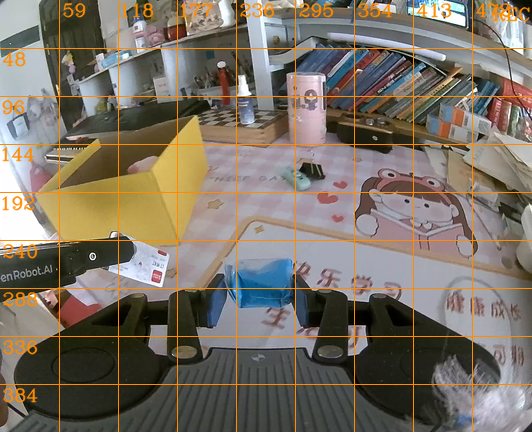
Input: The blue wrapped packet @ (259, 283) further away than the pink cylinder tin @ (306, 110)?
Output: no
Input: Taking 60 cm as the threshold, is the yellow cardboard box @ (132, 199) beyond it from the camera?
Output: no
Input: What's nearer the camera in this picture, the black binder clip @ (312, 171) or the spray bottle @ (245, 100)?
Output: the black binder clip
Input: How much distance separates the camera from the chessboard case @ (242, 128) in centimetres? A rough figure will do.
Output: 54 cm
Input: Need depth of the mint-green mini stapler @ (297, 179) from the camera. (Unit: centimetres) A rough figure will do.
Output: 40 cm
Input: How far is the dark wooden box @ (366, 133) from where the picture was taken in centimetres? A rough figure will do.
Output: 48 cm
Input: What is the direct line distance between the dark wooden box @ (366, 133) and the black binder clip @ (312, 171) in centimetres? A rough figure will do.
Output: 20 cm
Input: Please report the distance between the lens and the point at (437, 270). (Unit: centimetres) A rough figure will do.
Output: 25 cm
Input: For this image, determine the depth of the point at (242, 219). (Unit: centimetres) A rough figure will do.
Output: 36 cm
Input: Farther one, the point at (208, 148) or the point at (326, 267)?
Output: the point at (208, 148)
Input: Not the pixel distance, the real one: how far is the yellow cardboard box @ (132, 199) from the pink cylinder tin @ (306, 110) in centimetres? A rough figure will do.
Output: 38 cm
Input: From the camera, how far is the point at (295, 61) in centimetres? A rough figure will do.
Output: 60 cm
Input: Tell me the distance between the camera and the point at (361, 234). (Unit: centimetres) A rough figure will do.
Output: 31 cm
